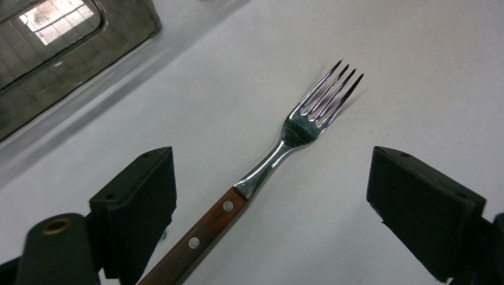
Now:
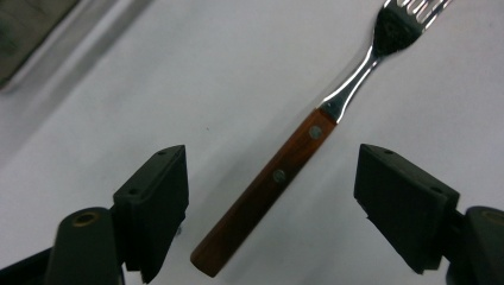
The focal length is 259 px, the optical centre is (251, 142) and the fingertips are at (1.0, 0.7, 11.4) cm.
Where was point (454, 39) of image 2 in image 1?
[345, 141]
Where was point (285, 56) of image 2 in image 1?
[213, 144]
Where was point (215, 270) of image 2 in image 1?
out of view
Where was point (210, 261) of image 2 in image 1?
out of view
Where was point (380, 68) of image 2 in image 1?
[288, 158]
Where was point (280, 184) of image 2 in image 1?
[196, 250]
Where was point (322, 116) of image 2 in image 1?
[235, 193]
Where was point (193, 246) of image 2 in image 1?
out of view
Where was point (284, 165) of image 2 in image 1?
[200, 234]
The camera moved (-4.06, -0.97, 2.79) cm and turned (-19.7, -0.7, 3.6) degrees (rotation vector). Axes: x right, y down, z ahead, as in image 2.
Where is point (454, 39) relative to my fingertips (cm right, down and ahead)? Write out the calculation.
Match in image 1: (345, 141)
Lens distortion: small
Corrected for the turn = (345, 141) rotated by (19.7, 0.7, -3.6) degrees = (352, 41)
Shift in x = 352 − 454 = -102 px
Pixels from centre = 352 − 251 = 101 px
Depth = (focal length × move right − pixels from centre × move ahead) / shift = (259 × (-4.06) − 101 × 2.79) / (-102) = (-1051.54 − 281.79) / (-102) = -1333.33 / (-102) = 13.1 cm
Right of the camera = (x − centre x) × depth / focal length = (454 − 251) × 13.1 / 259 = 10.3 cm
Down from the camera = (y − centre y) × depth / focal length = (39 − 142) × 13.1 / 259 = -5.2 cm
Offset = (right, down, depth) − fingertips = (10.3, -5.2, 13.1) − (1.0, 0.7, 11.4) = (9.3, -5.9, 1.7) cm
Would closing now pinch that exact spot? no
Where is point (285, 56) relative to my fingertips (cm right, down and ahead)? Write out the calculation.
Match in image 1: (213, 144)
Lens distortion: small
Corrected for the turn = (213, 144) rotated by (19.7, 0.7, -3.6) degrees = (211, 54)
Shift in x = 211 − 285 = -74 px
Pixels from centre = 211 − 251 = -40 px
Depth = (focal length × move right − pixels from centre × move ahead) / shift = (259 × (-4.06) − (-40) × 2.79) / (-74) = (-1051.54 − (-111.6)) / (-74) = -939.94 / (-74) = 12.7 cm
Right of the camera = (x − centre x) × depth / focal length = (285 − 251) × 12.7 / 259 = 1.7 cm
Down from the camera = (y − centre y) × depth / focal length = (56 − 142) × 12.7 / 259 = -4.2 cm
Offset = (right, down, depth) − fingertips = (1.7, -4.2, 12.7) − (1.0, 0.7, 11.4) = (0.7, -4.9, 1.3) cm
Would closing now pinch that exact spot? no
